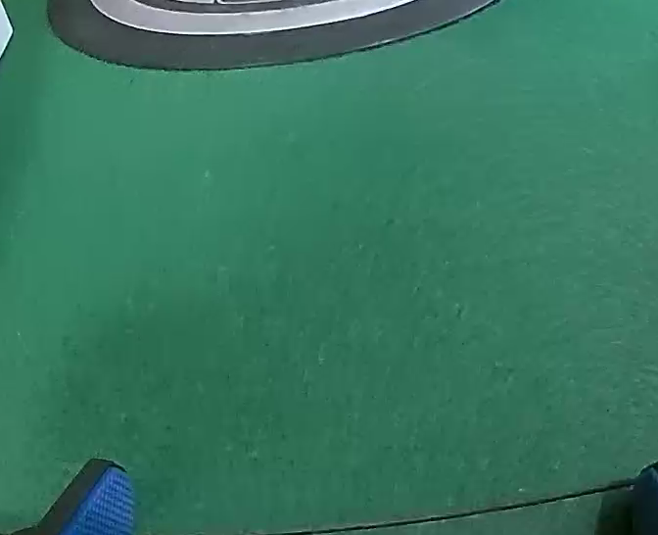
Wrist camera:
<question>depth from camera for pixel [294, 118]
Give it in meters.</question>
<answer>Seen from the camera, pixel [294, 118] lies at a depth of 0.174 meters.</answer>
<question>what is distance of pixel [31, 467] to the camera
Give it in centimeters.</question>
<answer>Looking through the camera, pixel [31, 467] is about 11.9 centimeters away.</answer>
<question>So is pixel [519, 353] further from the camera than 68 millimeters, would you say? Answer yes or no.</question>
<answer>Yes.</answer>
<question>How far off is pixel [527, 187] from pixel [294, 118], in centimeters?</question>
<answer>The real-world distance between pixel [294, 118] and pixel [527, 187] is approximately 7.0 centimeters.</answer>
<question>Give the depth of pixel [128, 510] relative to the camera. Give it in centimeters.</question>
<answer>Pixel [128, 510] appears at a camera distance of 10.8 centimeters.</answer>
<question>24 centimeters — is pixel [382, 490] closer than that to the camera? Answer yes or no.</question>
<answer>Yes.</answer>
